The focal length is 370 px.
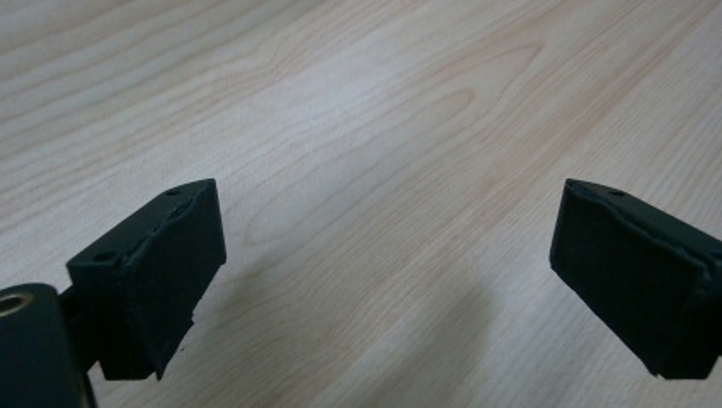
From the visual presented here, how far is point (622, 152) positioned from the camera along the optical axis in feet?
0.523

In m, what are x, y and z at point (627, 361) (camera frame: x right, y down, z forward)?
(0.094, 0.055, 0.129)

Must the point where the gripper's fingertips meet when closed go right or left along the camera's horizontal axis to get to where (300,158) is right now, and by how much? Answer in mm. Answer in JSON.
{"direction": "left", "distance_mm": 33}

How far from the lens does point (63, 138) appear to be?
0.130 meters

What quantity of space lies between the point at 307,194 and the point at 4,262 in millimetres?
95

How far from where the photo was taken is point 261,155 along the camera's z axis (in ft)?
0.451

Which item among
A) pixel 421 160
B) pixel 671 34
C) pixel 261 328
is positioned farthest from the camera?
pixel 671 34

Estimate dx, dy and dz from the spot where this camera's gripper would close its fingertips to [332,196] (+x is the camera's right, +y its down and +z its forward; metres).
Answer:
(-0.020, -0.005, 0.024)

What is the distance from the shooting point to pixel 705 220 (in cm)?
15.2

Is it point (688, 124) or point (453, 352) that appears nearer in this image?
point (453, 352)

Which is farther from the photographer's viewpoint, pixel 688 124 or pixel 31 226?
pixel 688 124

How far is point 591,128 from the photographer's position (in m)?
0.162

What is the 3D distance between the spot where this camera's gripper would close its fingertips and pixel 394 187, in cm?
3.0

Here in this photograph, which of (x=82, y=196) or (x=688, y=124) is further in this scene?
(x=688, y=124)

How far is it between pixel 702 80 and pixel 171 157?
24.5cm

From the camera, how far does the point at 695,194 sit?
15.6 cm

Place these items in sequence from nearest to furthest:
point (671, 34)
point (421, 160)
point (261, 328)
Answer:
point (261, 328) < point (421, 160) < point (671, 34)

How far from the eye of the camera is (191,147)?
0.135 m

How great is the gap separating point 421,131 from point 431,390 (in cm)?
9.5

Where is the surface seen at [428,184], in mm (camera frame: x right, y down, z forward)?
(26, -8, 143)

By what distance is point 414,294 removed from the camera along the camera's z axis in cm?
12.6

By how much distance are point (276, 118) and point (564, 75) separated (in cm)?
13.5

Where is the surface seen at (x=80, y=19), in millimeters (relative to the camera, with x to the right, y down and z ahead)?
(-115, -76, 150)

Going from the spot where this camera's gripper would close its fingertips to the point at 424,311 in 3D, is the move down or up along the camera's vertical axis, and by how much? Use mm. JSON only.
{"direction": "down", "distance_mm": 34}

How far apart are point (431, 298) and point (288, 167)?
70mm

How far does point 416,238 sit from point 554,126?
83 mm

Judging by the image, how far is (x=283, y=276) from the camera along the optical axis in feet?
0.401
